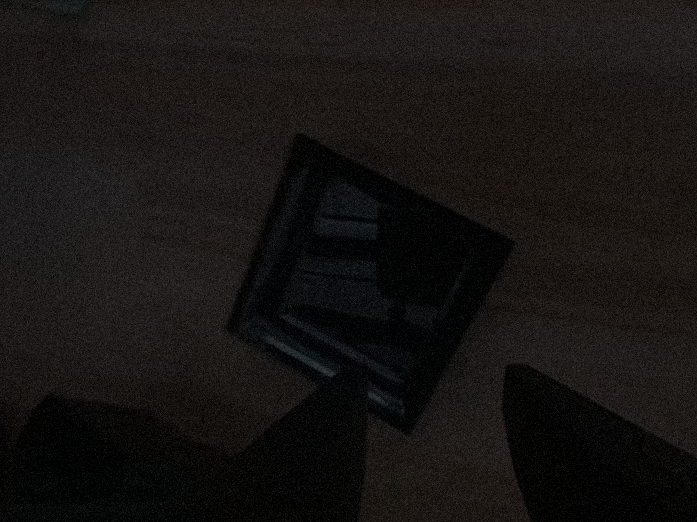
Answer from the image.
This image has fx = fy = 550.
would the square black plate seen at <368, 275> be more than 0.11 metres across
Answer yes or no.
no
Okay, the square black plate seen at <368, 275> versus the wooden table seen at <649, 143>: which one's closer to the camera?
the wooden table
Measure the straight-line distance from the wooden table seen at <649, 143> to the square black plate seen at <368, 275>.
0.08 metres
